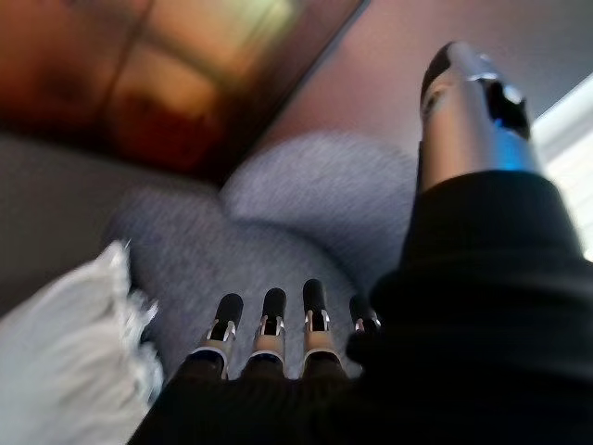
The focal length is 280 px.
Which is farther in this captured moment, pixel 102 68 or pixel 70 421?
pixel 102 68

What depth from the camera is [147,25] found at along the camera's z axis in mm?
722

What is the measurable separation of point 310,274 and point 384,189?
0.30 meters

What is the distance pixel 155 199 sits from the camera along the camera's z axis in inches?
17.32

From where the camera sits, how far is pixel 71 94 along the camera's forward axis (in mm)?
758

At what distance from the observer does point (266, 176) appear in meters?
0.57

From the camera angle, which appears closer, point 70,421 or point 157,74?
point 70,421

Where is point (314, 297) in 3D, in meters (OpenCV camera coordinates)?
(0.009, 0.030, 0.123)

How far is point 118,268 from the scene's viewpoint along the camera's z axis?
13.90 inches

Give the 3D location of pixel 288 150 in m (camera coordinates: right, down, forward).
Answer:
(-0.012, -0.156, 0.569)

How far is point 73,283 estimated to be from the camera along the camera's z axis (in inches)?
12.69

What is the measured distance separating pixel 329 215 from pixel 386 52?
1.908 ft

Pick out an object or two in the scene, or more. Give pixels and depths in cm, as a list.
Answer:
- cushion [65,371]: 27.1 cm

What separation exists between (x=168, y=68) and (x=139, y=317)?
0.77 meters

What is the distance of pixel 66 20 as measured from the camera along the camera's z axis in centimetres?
63.8

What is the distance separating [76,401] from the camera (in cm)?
26.1

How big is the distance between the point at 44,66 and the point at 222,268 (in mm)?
716

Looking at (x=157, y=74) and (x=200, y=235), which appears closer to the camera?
(x=200, y=235)
